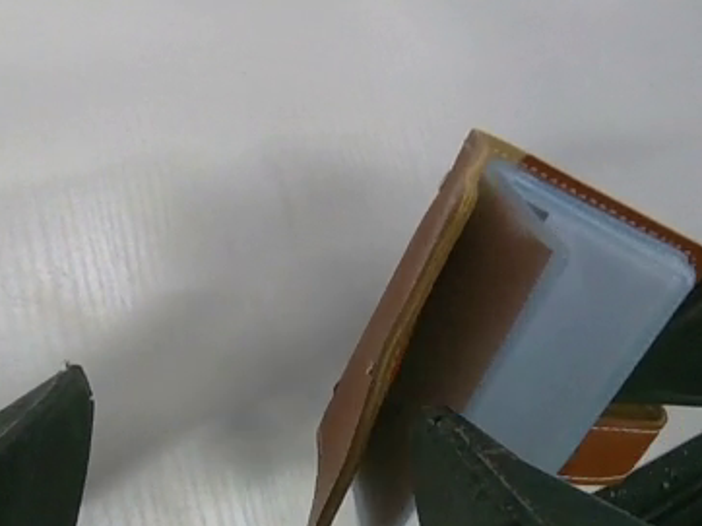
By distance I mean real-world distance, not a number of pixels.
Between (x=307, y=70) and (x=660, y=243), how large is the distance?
0.176m

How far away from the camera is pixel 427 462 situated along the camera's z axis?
0.480 feet

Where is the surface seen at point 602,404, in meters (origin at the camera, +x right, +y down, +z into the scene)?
(0.066, 0.037, 0.203)

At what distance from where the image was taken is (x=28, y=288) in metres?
0.236

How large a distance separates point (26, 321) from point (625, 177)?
36.1cm

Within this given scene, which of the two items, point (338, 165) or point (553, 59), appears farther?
point (553, 59)

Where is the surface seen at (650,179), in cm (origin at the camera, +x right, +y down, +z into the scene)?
(18.3, -5.0, 48.8)

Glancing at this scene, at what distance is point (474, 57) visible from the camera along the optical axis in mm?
405

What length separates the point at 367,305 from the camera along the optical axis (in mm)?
324

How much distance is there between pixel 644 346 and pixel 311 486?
140 millimetres

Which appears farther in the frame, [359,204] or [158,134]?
[359,204]

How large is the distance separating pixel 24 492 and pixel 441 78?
314 mm

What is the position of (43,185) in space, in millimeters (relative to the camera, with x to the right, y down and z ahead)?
(-102, -26, 247)

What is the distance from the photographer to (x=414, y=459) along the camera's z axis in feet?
0.527

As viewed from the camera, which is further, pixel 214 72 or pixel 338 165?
pixel 338 165

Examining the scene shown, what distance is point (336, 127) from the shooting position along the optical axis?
0.334 m

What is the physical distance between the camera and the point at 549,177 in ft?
0.698

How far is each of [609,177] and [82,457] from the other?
37.8 cm

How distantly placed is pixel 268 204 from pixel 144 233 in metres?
0.056

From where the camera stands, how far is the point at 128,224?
0.864 ft

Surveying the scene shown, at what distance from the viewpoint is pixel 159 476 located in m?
0.249

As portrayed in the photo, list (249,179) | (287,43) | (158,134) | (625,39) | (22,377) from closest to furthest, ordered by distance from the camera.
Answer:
(22,377)
(158,134)
(249,179)
(287,43)
(625,39)

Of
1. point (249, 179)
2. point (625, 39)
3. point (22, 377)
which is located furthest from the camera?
point (625, 39)
